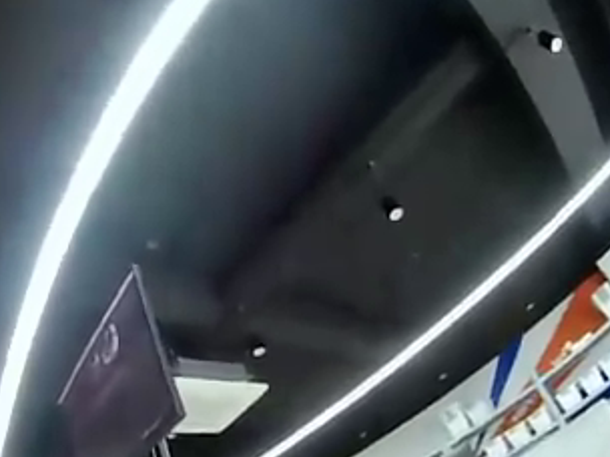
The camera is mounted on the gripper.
Which is more close to camera, the spot at pixel x=289, y=181 or the long light strip located at x=147, y=61? -> The long light strip located at x=147, y=61.
Estimate how far from the lens the spot at pixel x=566, y=419 is. -> 3.84 m.
How far does the camera sit from the spot at pixel x=275, y=293? -> 3.18 m.
So how far away from us is the hanging monitor located at x=121, y=387 in this picture? -> 0.79 m.
Please tell me the depth of the spot at pixel x=217, y=143 as seen from the camera. -> 2.33 m.
Can you tell me whether the spot at pixel x=390, y=105 or the spot at pixel x=219, y=455 is closer to the camera? -> The spot at pixel x=390, y=105.
